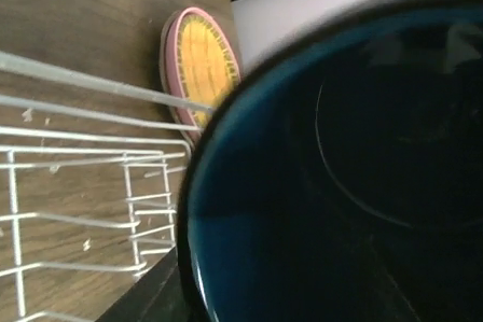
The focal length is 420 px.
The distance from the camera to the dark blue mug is 0.14m.
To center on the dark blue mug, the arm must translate right.
